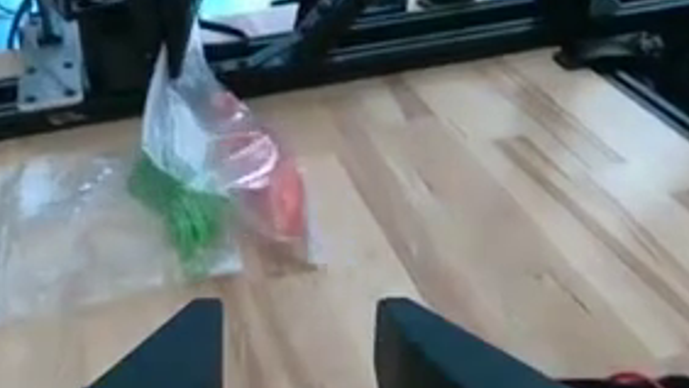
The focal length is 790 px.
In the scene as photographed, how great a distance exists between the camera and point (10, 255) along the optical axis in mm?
461

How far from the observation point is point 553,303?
0.430 metres

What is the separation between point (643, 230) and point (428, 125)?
16.8cm

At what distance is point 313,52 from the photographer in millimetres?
633

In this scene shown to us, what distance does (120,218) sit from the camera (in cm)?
49.0

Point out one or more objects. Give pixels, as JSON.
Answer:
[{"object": "clear plastic bag", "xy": [194, 159]}]

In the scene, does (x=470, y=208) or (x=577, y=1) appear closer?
(x=470, y=208)

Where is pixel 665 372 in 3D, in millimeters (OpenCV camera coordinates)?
(147, 83, 390)

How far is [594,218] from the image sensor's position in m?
0.492

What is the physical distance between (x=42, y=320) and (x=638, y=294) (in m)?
0.318

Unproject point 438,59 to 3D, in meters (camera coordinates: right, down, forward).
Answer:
(0.074, -0.110, 0.667)

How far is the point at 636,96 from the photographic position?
618 mm

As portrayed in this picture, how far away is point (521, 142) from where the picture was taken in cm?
56.7

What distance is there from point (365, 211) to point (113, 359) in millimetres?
183

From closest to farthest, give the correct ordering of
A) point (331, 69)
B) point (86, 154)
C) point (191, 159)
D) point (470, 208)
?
point (191, 159) < point (470, 208) < point (86, 154) < point (331, 69)

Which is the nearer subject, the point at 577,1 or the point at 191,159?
the point at 191,159

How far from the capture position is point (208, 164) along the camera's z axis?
0.450m

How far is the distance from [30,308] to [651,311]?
0.329m
